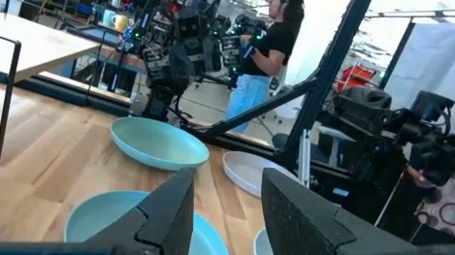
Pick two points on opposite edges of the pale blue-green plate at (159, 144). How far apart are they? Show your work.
Actual size ≈ 19.4 cm
Edges: (111, 129), (206, 160)
Apparent size = √((206 - 111)² + (160 - 129)²) = 100 px
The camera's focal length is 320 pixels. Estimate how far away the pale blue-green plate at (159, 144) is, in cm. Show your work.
Distance = focal length × actual size / apparent size = 320 × 19.4 / 100 = 62.1 cm
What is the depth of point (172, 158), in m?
0.626
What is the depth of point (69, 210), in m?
0.379
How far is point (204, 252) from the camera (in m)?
0.389
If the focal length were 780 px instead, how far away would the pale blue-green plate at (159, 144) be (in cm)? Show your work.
Distance = focal length × actual size / apparent size = 780 × 19.4 / 100 = 151.3 cm
